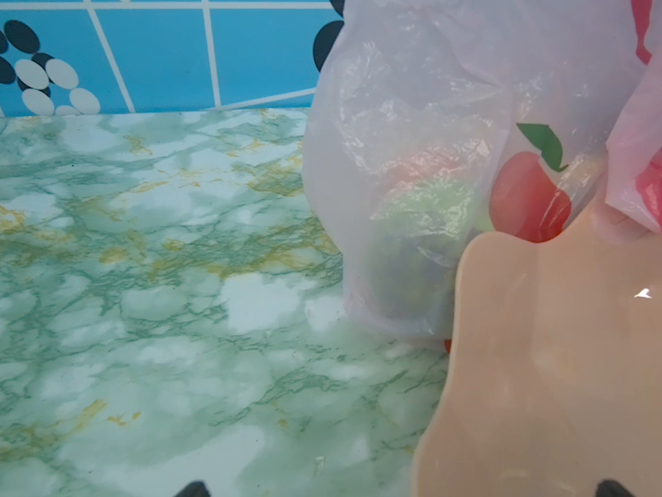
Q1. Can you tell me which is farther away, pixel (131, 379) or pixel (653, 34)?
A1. pixel (131, 379)

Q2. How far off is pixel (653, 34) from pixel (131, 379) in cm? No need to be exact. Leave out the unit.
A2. 26

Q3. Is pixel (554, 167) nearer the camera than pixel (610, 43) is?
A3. no

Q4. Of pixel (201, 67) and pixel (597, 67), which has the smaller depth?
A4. pixel (597, 67)

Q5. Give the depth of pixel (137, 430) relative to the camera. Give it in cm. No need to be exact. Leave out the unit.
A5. 19

